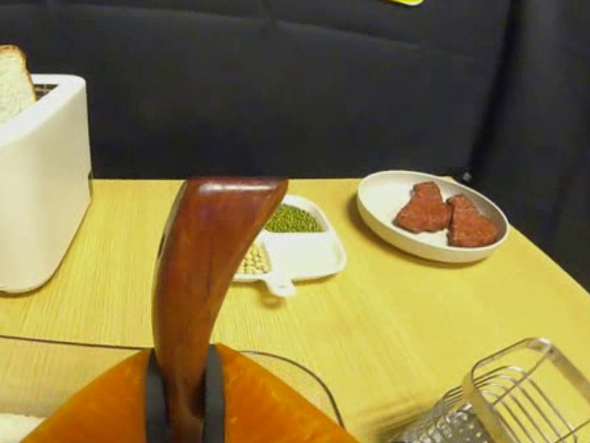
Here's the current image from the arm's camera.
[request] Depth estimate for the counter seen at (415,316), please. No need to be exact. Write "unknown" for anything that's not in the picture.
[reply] 36 cm
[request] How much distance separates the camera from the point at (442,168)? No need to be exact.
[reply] 87 cm
